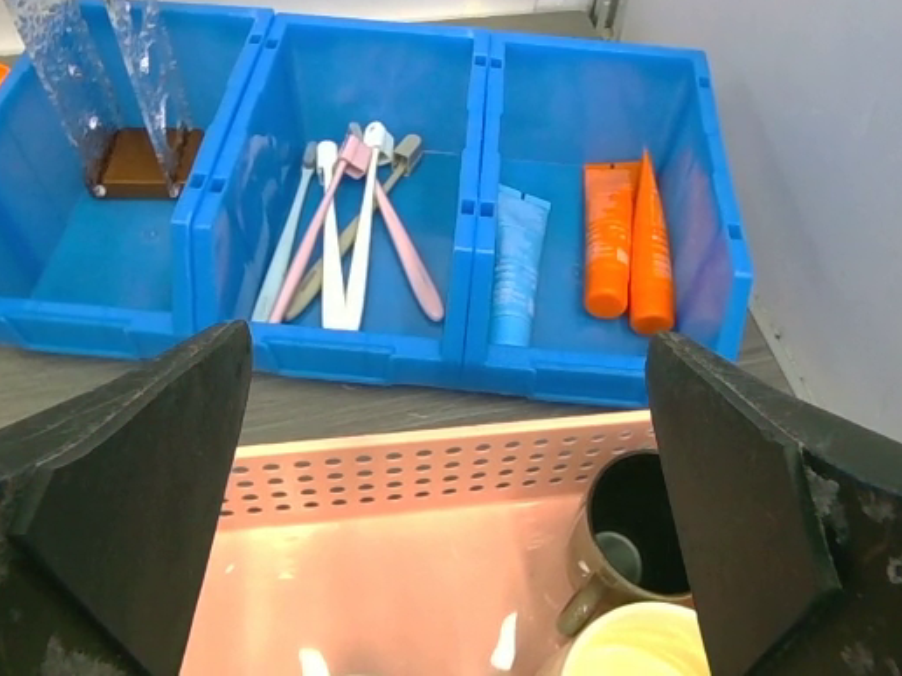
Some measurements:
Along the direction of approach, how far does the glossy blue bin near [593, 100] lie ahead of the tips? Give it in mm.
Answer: approximately 360 mm
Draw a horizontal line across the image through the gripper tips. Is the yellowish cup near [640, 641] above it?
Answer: no
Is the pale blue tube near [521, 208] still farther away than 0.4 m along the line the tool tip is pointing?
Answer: no
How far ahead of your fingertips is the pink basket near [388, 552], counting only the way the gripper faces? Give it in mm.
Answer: approximately 55 mm
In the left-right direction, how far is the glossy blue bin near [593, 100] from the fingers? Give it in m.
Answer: right 0.102 m
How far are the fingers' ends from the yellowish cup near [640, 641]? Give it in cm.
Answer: approximately 23.3 cm
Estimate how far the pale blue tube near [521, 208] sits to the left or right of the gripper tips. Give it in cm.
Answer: right 4.9 cm
